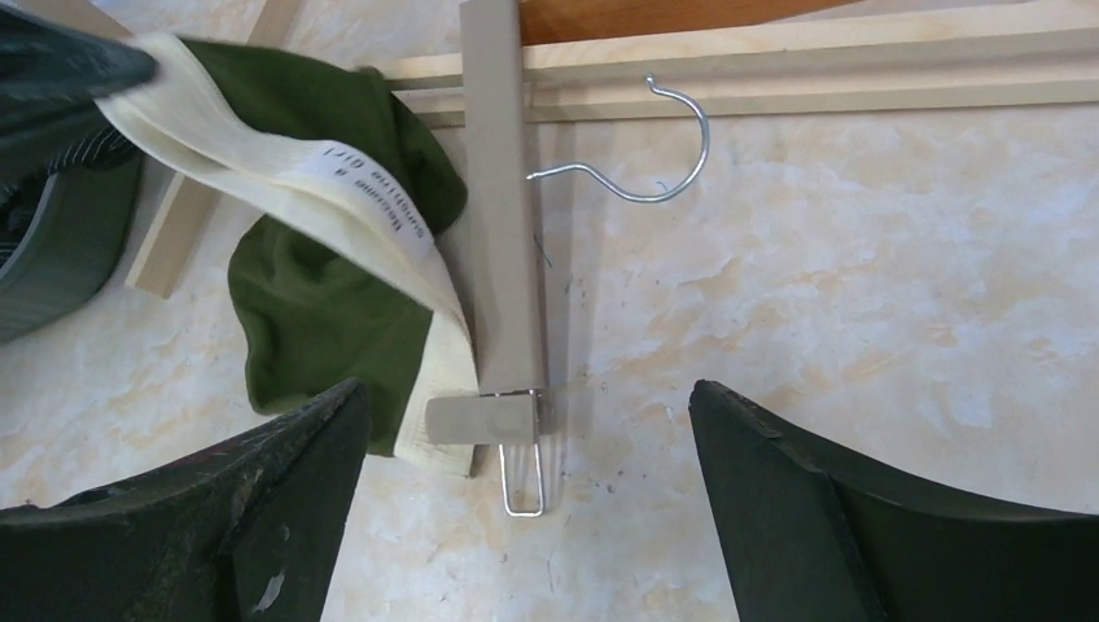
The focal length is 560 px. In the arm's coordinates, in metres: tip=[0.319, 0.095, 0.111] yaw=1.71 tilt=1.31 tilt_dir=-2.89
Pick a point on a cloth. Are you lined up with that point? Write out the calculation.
Cloth: pixel (284, 167)
Spot straight below the gripper: (629, 455)
Error right in the image ≈ -0.103 m
Error up in the image ≈ 0.098 m
Image right, in the arm's axes = (cos(yaw), sin(yaw)) = (cos(1.71), sin(1.71)) = (-0.139, 0.990)
Image up, in the arm's axes = (-sin(yaw), cos(yaw)) = (-0.990, -0.139)
Move = error right × image right + error up × image up = -0.103 × (-0.139, 0.990) + 0.098 × (-0.990, -0.139) = (-0.083, -0.116) m
New position = tip + move = (0.319, 0.095) + (-0.083, -0.116) = (0.236, -0.021) m
Length of the move = √((-0.083)² + (-0.116)²) = 0.143 m
Lined up (within 0.02 m)? 0.143 ≥ 0.02, so no
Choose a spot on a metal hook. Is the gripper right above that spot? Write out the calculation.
Metal hook: pixel (661, 91)
Spot straight below the gripper: (629, 455)
Error right in the image ≈ 0.032 m
Error up in the image ≈ 0.163 m
Image right, in the arm's axes = (cos(yaw), sin(yaw)) = (cos(1.71), sin(1.71)) = (-0.139, 0.990)
Image up, in the arm's axes = (-sin(yaw), cos(yaw)) = (-0.990, -0.139)
Move = error right × image right + error up × image up = 0.032 × (-0.139, 0.990) + 0.163 × (-0.990, -0.139) = (-0.166, 0.009) m
New position = tip + move = (0.319, 0.095) + (-0.166, 0.009) = (0.153, 0.104) m
Length of the move = √((-0.166)² + 0.009²) = 0.166 m
Lined up (within 0.02 m)? 0.166 ≥ 0.02, so no
